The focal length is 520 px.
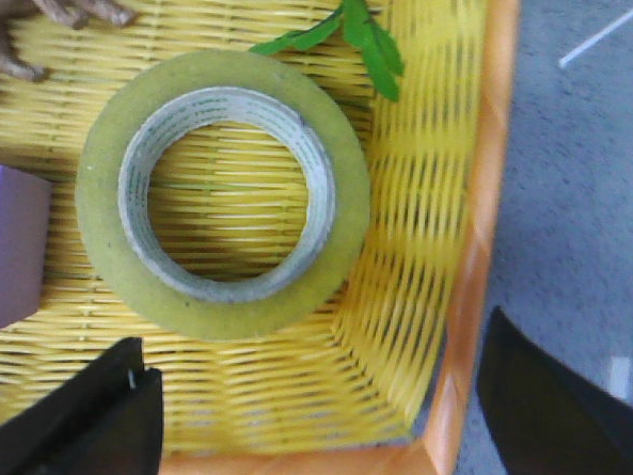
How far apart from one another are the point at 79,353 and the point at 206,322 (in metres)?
0.08

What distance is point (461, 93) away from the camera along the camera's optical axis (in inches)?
8.37

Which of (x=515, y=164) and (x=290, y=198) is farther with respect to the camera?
(x=515, y=164)

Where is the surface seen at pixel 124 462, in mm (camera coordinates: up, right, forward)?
(-41, -35, 97)

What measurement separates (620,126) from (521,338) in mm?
243

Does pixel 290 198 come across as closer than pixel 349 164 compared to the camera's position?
No

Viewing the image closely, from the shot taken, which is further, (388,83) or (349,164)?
(388,83)

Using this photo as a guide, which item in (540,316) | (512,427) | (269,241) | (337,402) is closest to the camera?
(512,427)

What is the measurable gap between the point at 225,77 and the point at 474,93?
9.9cm

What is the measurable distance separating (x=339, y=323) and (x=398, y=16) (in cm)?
15.1

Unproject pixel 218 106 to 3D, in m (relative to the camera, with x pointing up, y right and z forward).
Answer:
(0.054, -0.040, 0.213)

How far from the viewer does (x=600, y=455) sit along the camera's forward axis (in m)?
0.07

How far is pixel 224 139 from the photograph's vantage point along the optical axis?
25.6 cm

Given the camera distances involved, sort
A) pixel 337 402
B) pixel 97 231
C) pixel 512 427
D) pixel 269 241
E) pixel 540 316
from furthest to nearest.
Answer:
1. pixel 540 316
2. pixel 269 241
3. pixel 337 402
4. pixel 97 231
5. pixel 512 427

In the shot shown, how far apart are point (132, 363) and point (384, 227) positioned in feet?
0.52

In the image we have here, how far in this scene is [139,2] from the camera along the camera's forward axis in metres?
0.25

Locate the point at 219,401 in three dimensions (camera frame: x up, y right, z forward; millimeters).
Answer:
(-69, -41, 222)

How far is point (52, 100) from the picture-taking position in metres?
0.24

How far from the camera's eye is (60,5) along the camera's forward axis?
0.743 feet

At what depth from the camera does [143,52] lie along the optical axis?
0.25m

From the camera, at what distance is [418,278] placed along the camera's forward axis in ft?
0.72

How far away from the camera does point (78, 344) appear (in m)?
0.24
